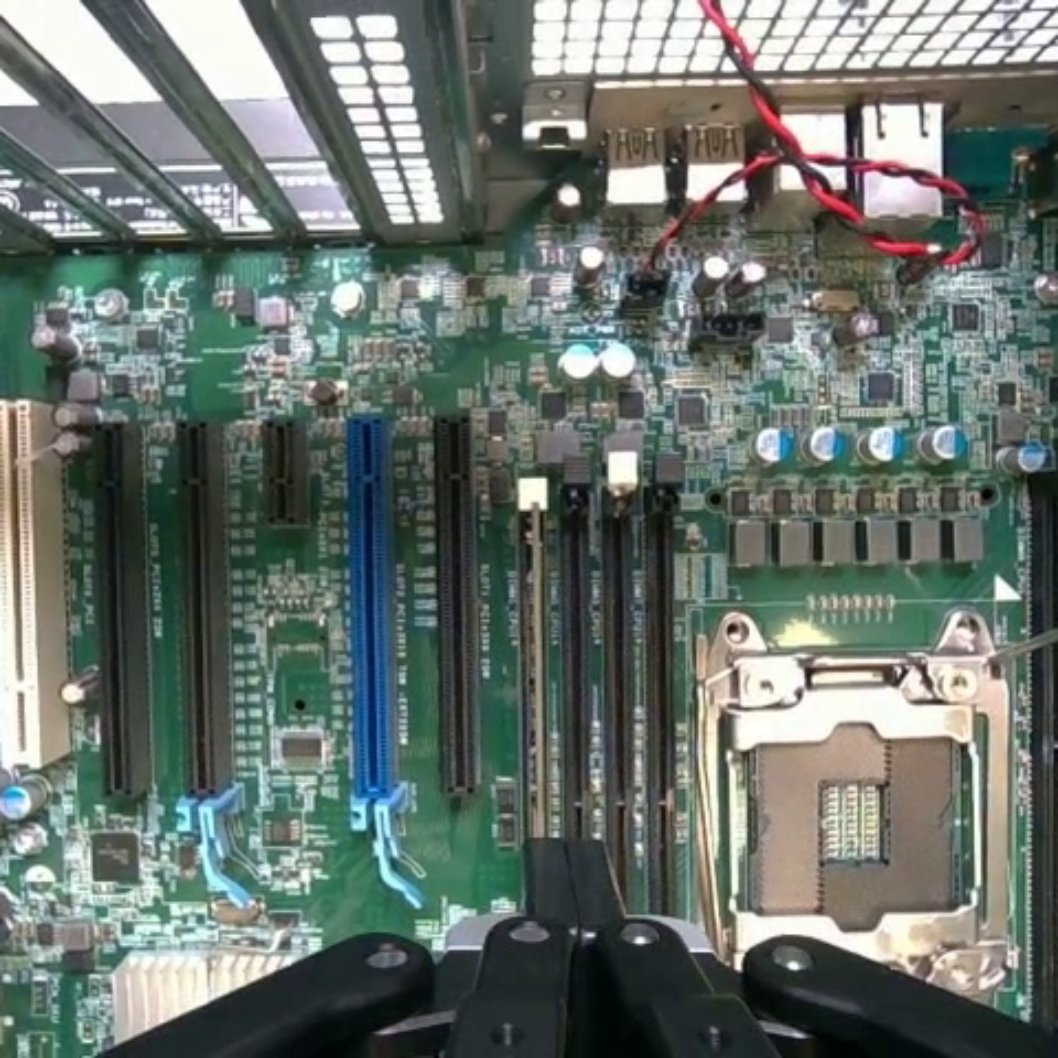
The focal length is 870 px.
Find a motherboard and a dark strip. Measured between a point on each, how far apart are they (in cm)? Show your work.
Motherboard: at (358, 571), depth ≈ 20.5 cm
Dark strip: at (117, 446), depth ≈ 20.4 cm
Gap in the image plane ≈ 6.4 cm
Depth gap = 20.5 − 20.4 = 0.1 cm
Straight-line distance = √(gap in the image plane² + depth gap²) = √(6.4² + 0.1²) = 6.4 cm
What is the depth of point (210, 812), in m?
0.20
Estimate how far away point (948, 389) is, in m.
0.21
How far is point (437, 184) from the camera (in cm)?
17.6
